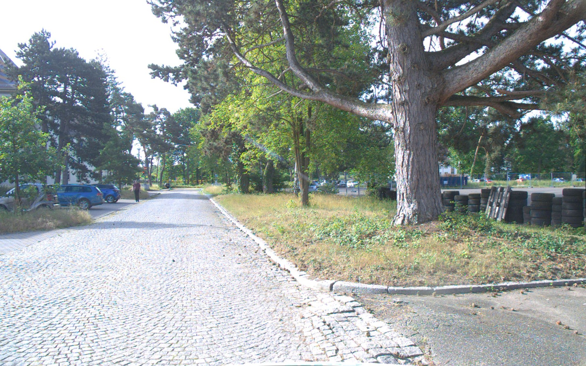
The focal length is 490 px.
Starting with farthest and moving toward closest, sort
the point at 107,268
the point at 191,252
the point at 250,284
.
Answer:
1. the point at 191,252
2. the point at 107,268
3. the point at 250,284

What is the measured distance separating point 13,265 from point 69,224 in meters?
10.0

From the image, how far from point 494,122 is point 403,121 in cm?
487

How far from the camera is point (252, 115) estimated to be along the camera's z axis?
20.9 meters

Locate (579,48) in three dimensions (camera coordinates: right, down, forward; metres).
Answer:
(4.91, -2.18, 8.58)

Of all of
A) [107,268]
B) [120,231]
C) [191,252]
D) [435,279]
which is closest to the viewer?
[435,279]

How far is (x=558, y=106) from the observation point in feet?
26.9

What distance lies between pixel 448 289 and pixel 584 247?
11.1ft

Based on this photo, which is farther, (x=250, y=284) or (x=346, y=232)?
(x=346, y=232)

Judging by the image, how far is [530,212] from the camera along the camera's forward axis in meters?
15.7

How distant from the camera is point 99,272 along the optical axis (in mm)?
8689

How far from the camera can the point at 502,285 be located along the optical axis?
6713mm

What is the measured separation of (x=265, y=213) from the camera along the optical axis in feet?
62.9

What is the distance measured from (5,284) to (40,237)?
7883 millimetres

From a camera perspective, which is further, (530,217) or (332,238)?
(530,217)

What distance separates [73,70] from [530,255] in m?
58.2

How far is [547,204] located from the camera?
1491cm

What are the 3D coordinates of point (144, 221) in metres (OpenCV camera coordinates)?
(-6.17, 1.61, 19.88)

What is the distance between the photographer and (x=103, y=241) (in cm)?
1308

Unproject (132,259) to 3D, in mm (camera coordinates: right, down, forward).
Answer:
(-3348, 1534, 9950)

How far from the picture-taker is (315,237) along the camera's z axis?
430 inches

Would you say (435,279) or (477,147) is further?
(477,147)

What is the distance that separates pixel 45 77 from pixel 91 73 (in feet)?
17.8
